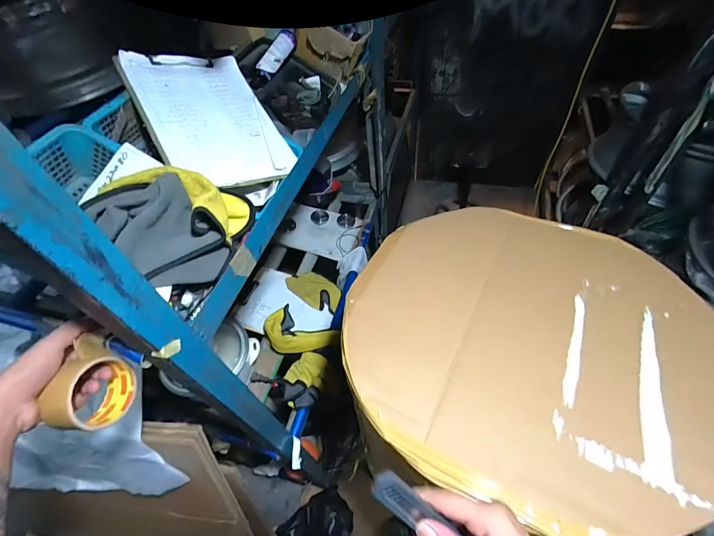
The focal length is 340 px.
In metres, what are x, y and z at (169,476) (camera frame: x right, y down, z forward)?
(-0.415, 0.462, 0.754)

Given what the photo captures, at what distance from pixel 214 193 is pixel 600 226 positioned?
1481 millimetres

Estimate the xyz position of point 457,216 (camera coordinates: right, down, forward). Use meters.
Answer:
(0.192, -0.099, 0.651)

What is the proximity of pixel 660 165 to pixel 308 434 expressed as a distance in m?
1.521

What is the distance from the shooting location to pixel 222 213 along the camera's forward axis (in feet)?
1.555

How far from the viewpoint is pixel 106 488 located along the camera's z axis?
0.856m

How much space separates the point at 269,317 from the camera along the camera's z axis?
101.3 cm

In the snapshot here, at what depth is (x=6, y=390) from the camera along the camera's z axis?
350 millimetres

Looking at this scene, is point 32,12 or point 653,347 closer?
point 653,347

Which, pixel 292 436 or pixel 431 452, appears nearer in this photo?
pixel 431 452

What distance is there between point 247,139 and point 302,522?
1.380 meters

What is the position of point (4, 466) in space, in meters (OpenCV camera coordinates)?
(-0.340, 0.191, 0.327)

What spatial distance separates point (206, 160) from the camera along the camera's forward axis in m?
0.573

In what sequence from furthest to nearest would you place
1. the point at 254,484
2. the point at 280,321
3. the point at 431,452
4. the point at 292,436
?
1. the point at 254,484
2. the point at 280,321
3. the point at 292,436
4. the point at 431,452

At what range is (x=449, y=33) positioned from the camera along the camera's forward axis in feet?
6.521

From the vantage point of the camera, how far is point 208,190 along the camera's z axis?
466mm

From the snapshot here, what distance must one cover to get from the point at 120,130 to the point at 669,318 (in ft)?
3.022

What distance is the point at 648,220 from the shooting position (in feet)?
3.979

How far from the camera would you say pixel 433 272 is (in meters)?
0.605

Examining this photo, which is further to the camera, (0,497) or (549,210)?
(549,210)

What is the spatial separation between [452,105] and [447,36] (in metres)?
0.387

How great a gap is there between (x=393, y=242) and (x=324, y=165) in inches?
39.84

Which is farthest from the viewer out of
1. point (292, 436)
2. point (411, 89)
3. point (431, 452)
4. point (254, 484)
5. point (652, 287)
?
point (411, 89)
